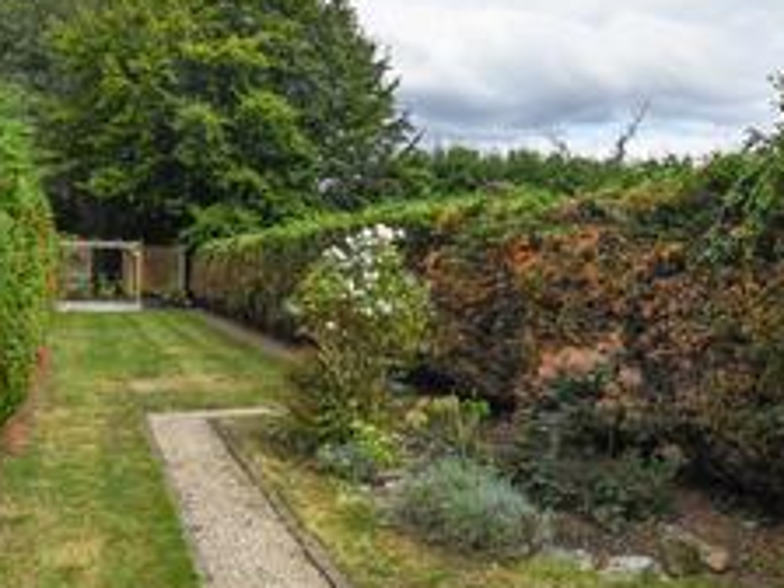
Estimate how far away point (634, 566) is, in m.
4.24
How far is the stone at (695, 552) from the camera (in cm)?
429.3
